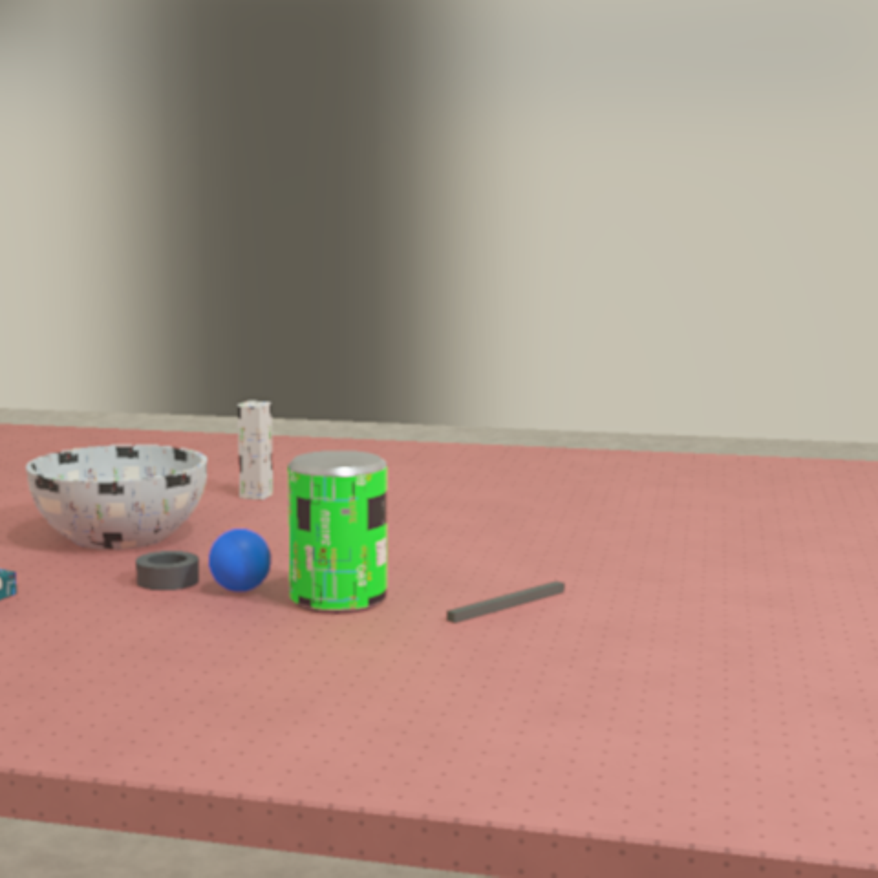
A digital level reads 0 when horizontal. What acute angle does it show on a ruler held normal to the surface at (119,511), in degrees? 19°
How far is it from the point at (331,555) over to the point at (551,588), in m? 0.177 m
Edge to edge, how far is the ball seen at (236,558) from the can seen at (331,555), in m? 0.020 m
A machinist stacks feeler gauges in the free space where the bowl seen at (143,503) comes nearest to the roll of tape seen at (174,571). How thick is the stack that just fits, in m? 0.057 m
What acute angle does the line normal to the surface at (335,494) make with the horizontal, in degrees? 0°
